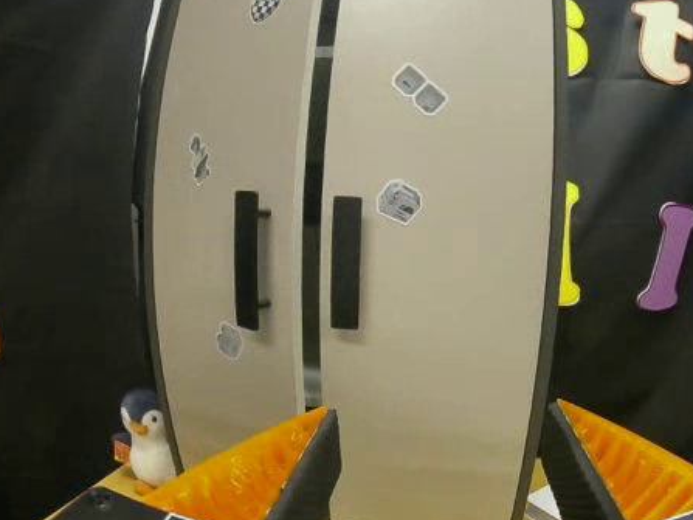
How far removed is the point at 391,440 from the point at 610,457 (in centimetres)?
46.9

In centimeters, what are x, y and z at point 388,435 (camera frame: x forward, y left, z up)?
(53.1, -4.3, -24.0)

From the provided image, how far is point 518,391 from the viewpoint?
489mm

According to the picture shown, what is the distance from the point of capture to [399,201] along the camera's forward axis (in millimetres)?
488

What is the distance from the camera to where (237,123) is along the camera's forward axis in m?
0.539

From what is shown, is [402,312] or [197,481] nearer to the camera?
[197,481]

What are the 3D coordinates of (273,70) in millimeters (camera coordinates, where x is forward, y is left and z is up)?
(517, 96, 254)

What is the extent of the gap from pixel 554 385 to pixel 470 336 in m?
0.648

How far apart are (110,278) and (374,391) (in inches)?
31.22

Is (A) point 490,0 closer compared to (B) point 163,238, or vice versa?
(A) point 490,0

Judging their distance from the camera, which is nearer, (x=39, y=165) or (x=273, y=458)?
(x=273, y=458)

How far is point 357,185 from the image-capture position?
49.5 cm

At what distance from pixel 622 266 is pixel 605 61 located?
54.2 cm

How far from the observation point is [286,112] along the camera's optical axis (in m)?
0.517

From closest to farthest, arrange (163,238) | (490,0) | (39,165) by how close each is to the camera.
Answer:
(490,0), (163,238), (39,165)

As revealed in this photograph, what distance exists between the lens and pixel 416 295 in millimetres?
499

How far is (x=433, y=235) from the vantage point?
0.485 metres

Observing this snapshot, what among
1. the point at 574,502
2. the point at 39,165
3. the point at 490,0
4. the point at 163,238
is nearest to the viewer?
the point at 574,502

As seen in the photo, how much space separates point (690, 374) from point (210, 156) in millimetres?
1161

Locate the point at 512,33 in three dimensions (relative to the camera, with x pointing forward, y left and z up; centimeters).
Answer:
(43.6, -17.1, 28.5)

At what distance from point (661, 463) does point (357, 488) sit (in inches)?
21.59

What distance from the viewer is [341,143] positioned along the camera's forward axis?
1.614ft

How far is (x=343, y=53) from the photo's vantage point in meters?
0.480
